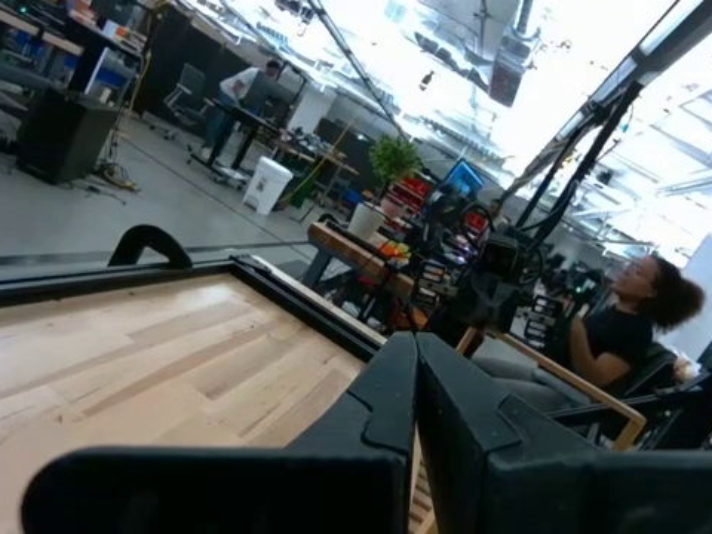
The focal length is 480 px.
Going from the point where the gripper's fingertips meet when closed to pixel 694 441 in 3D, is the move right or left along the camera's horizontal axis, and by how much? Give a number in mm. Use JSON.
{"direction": "right", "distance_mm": 478}

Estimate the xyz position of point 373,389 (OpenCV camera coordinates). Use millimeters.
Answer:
(3, 19, 75)

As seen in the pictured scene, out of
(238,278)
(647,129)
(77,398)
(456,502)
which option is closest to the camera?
(456,502)

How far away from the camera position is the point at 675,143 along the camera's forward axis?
4544mm

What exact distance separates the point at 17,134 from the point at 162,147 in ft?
8.460

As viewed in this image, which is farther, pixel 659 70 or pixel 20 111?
pixel 20 111

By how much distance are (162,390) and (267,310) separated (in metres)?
0.324

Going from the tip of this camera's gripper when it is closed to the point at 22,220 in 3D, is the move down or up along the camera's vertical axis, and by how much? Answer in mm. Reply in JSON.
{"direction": "up", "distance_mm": 268}

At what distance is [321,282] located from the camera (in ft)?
7.179

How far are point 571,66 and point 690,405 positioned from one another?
14.316 ft

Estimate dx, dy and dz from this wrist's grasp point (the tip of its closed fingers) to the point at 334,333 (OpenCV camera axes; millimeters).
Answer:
(-49, 89, 684)

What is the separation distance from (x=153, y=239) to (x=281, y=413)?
12.53 inches

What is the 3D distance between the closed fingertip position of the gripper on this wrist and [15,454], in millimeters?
321

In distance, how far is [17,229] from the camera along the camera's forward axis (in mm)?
2496

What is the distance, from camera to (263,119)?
19.018 feet

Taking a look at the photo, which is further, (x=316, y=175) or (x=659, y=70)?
(x=316, y=175)

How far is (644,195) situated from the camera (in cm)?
475.5

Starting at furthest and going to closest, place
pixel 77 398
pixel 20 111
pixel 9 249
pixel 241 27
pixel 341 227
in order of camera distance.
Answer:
pixel 241 27 → pixel 20 111 → pixel 9 249 → pixel 341 227 → pixel 77 398

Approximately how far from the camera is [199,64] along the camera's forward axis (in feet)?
19.321

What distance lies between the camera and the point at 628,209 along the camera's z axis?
15.881 ft

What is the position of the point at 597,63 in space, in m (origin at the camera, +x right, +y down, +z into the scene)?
(2.082, -1.762, 4.051)

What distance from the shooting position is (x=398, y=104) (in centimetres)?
543.6

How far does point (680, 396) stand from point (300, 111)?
18.310 feet

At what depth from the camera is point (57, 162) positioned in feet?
10.697

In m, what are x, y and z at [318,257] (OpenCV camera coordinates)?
(-0.157, -0.040, 2.032)

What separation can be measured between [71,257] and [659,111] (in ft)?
15.518
